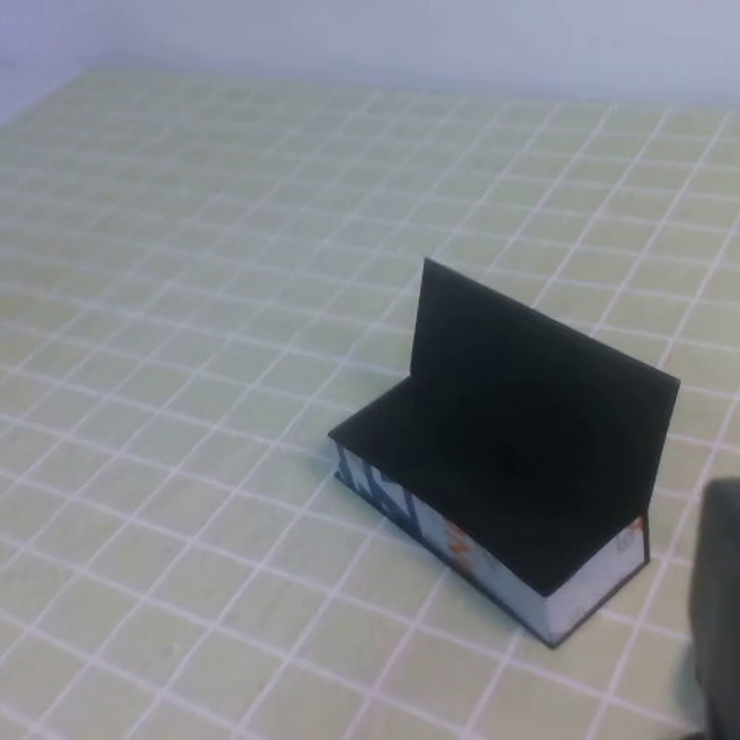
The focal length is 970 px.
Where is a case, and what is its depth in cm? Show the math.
Position in the image: (512, 454)
Opposite edges: (451, 565), (580, 333)
Apparent size = √((580 - 451)² + (565 - 333)²) = 265 px
Physical size ≈ 12.9 cm
Depth = focal length · physical size / apparent size = 970 · 12.9 / 265 = 47.2 cm
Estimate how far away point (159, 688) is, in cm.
46.0
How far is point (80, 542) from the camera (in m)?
0.55
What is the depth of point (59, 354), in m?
0.70
